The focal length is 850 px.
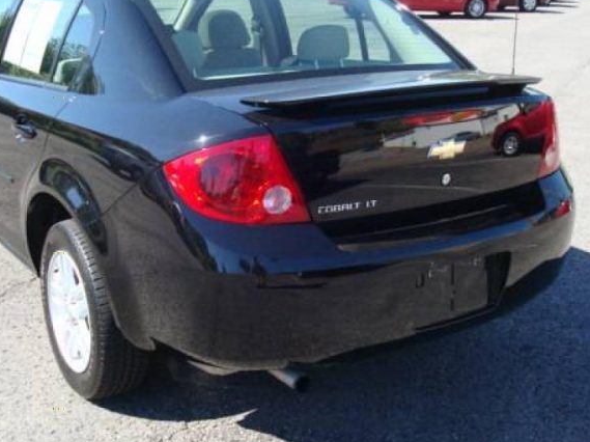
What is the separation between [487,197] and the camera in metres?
3.20

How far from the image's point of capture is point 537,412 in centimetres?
336

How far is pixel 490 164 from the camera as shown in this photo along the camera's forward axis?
318 cm

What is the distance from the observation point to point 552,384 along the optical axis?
3.58m

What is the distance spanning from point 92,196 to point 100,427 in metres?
0.88

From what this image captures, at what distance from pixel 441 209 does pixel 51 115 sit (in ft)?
5.30

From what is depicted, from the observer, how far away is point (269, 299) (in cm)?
267

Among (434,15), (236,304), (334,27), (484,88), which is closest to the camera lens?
(236,304)

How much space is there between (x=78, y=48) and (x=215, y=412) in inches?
62.5

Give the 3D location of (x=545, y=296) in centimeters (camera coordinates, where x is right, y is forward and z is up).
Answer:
(130, 447, -39)

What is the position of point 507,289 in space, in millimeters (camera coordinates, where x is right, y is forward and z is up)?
(799, 3238, -259)

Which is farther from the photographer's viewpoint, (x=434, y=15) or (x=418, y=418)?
(x=434, y=15)

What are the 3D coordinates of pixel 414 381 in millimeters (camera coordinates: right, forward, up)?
(499, 3598, -671)

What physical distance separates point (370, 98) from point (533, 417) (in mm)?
1412

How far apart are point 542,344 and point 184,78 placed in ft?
6.73

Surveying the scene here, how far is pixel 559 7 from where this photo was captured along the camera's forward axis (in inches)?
1157

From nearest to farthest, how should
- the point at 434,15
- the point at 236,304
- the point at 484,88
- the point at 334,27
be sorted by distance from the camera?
the point at 236,304, the point at 484,88, the point at 334,27, the point at 434,15

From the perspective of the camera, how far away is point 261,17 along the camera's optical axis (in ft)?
12.3

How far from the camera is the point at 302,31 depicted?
383 cm

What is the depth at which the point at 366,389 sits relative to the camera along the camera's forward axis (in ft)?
11.6

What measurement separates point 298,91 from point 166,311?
35.2 inches

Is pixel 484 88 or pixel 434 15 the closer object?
pixel 484 88
